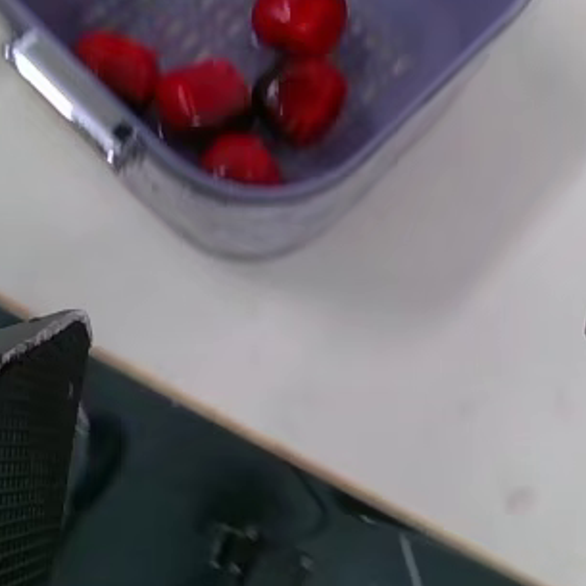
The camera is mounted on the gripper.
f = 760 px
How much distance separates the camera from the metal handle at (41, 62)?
20 cm
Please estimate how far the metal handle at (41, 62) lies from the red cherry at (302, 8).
9 cm
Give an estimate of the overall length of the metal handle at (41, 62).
4 cm
